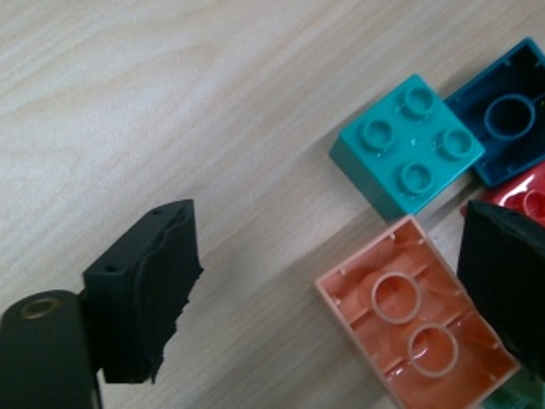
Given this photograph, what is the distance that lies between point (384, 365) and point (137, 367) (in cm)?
6.1

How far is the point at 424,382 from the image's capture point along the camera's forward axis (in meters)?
0.093

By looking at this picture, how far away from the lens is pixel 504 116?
11.0cm

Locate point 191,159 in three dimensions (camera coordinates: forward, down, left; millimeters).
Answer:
(123, -15, 26)

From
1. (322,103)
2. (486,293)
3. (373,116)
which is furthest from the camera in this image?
(322,103)

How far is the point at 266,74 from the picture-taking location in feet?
0.420

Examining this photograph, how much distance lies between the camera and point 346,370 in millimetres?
112

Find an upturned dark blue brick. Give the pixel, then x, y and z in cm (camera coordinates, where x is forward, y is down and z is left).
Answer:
(523, 109), at (10.5, -2.8, -7.5)

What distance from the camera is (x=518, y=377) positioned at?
0.300 ft

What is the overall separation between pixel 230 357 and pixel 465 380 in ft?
0.216

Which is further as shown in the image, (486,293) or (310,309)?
(310,309)

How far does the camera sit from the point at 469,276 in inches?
3.38

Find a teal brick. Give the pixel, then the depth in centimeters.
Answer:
(406, 145), 10.5 centimeters

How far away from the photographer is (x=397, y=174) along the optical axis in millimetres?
103

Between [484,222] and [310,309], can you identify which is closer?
[484,222]

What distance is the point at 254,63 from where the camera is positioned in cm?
12.9

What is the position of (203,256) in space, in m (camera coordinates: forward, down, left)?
(0.118, 0.016, 0.021)

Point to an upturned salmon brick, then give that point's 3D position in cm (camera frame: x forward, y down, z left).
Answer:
(411,333), at (9.3, 3.3, -3.6)

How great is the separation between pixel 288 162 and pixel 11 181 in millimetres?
88

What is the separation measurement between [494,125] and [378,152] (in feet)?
0.135
